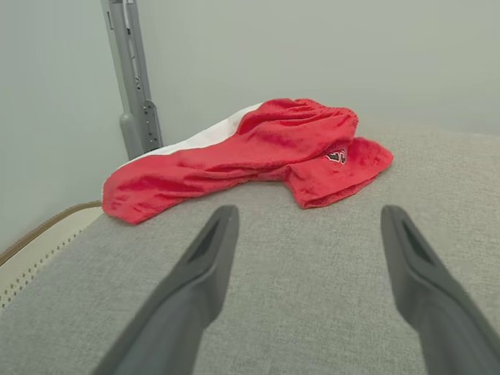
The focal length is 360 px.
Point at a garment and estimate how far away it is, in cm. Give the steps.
Pixel: (293, 145)
Endpoints: (118, 169), (381, 145)
Apparent size = √((381 − 118)² + (169 − 145)²) = 264 px
Actual size ≈ 28.6 cm
Depth = focal length × actual size ÷ apparent size = 360 × 28.6 ÷ 264 = 39.0 cm
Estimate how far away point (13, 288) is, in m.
0.562
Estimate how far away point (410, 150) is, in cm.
43.9
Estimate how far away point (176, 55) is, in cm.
87.6
